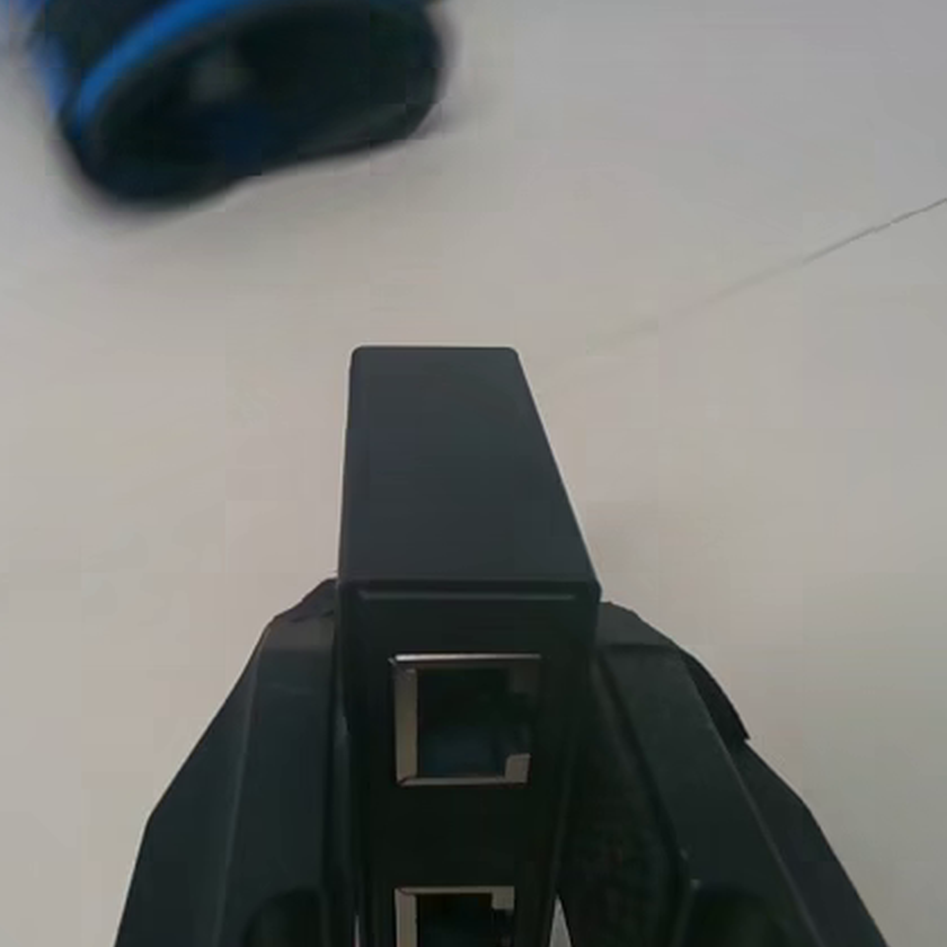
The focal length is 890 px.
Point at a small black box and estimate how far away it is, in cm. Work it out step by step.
Pixel: (467, 576)
Edge pixels: (341, 677), (587, 677)
Apparent span = 587 - 341 = 246 px
Actual span ~ 1.9 cm
Distance = focal length * actual span / apparent span = 890 * 1.9 / 246 = 6.9 cm
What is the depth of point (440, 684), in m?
0.071
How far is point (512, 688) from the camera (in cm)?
7.1
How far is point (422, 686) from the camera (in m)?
0.071
